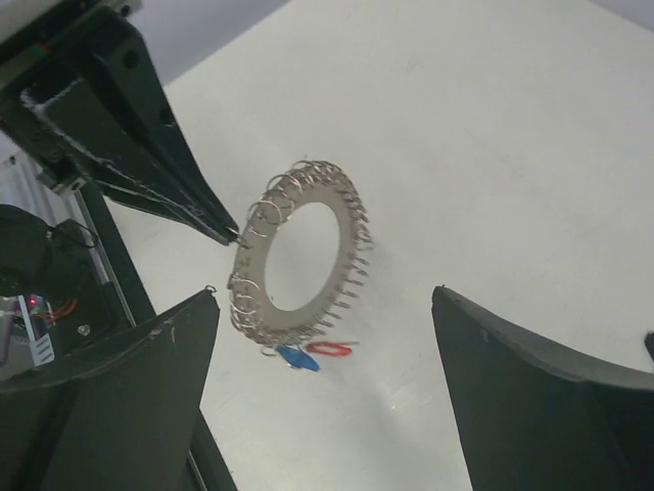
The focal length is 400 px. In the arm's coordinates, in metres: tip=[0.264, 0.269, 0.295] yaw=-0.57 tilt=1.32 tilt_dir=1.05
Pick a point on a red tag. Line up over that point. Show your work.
Red tag: pixel (329, 349)
Going straight down, the gripper lands at: (388, 383)
Offset right in the image ≈ -0.060 m
Offset up in the image ≈ 0.038 m
Image right, in the arm's axes = (cos(yaw), sin(yaw)) = (cos(-0.57), sin(-0.57)) = (0.842, -0.540)
Image up, in the arm's axes = (-sin(yaw), cos(yaw)) = (0.540, 0.842)
Move = offset right × image right + offset up × image up = -0.060 × (0.842, -0.540) + 0.038 × (0.540, 0.842) = (-0.030, 0.064) m
New position = tip + move = (0.264, 0.269) + (-0.030, 0.064) = (0.234, 0.333) m
Length of the move = √((-0.030)² + 0.064²) = 0.071 m
Lined up before the move (within 0.02 m)? 0.071 ≥ 0.02, so no
